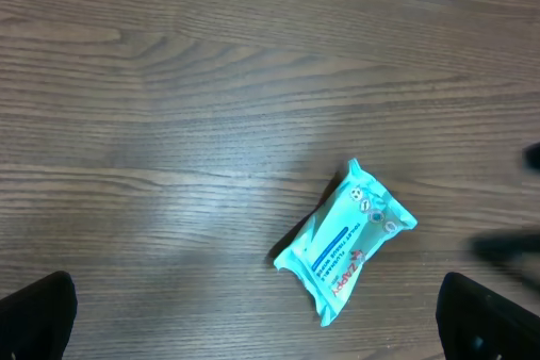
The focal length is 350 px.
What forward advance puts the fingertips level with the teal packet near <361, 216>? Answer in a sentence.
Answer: Projected onto the approach axis, the distance from the fingertips to the teal packet near <361, 216> comes to 0.18 m.
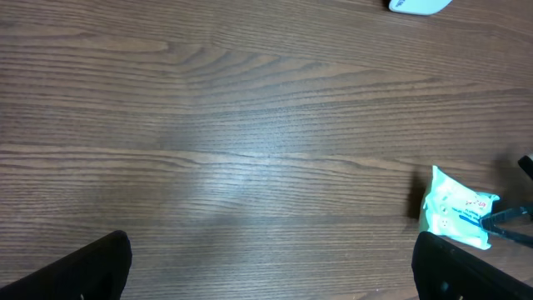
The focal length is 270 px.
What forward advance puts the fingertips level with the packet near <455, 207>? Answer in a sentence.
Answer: Projected onto the approach axis, the distance from the fingertips to the packet near <455, 207> comes to 0.20 m.
